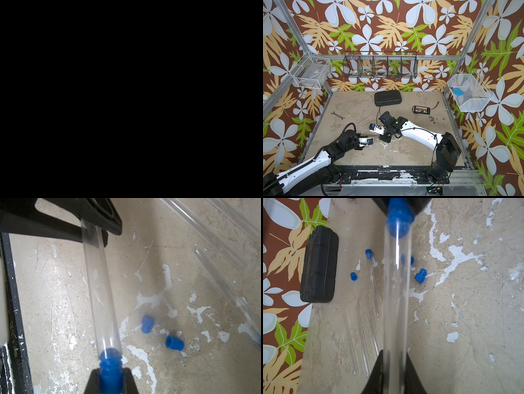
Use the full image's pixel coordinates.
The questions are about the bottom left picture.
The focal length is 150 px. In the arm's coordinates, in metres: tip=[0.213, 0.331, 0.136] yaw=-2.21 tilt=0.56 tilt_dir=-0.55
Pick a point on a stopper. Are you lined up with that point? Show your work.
Stopper: at (111, 384)
Going straight down, the gripper lands at: (109, 378)
Offset right in the image ≈ 0.001 m
Offset up in the image ≈ 0.003 m
Image right, in the arm's axes = (cos(yaw), sin(yaw)) = (cos(-2.21), sin(-2.21)) = (-0.597, -0.803)
Image up, in the arm's axes = (-sin(yaw), cos(yaw)) = (0.803, -0.597)
Move = offset right · image right + offset up · image up = 0.001 · (-0.597, -0.803) + 0.003 · (0.803, -0.597) = (0.002, -0.003) m
Goal = tip + move = (0.213, 0.331) + (0.002, -0.003) = (0.215, 0.328) m
Distance to move = √(0.002² + (-0.003)²) = 0.004 m
Lined up (within 0.02 m)? 0.004 < 0.02, so yes
